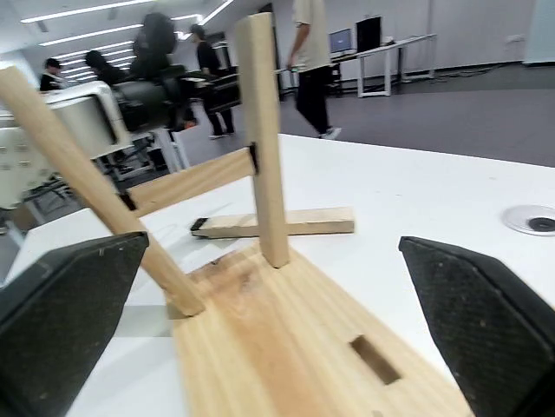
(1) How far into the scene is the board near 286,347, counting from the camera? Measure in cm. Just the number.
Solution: 19.1
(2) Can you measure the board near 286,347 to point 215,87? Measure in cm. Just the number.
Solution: 26.8
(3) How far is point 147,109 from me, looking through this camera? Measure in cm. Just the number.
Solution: 26.3
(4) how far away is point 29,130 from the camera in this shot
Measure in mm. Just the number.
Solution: 159
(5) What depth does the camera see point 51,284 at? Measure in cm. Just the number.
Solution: 5.6
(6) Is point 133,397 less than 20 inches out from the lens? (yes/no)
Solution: yes
